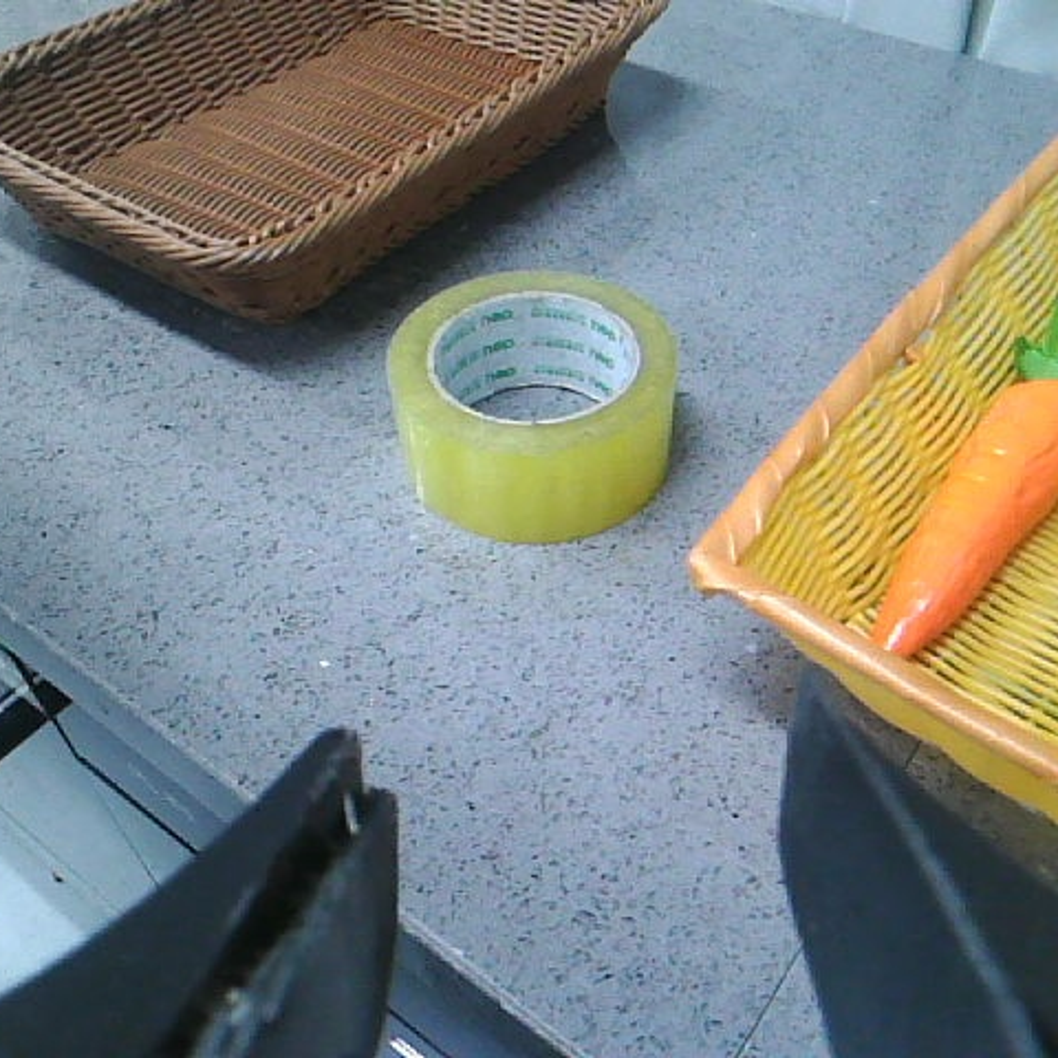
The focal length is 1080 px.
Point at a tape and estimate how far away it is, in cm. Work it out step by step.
Location: (549, 479)
Endpoints: (395, 406), (671, 406)
Size in pixels = 671 - 395 = 276 px
Real size ~ 10.1 cm
Depth = focal length * real size / size in pixels = 1080 * 10.1 / 276 = 39.5 cm
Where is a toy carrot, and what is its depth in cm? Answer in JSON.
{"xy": [1019, 461], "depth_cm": 37.9}
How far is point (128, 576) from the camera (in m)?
0.401
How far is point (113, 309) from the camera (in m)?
0.515
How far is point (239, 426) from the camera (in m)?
0.458
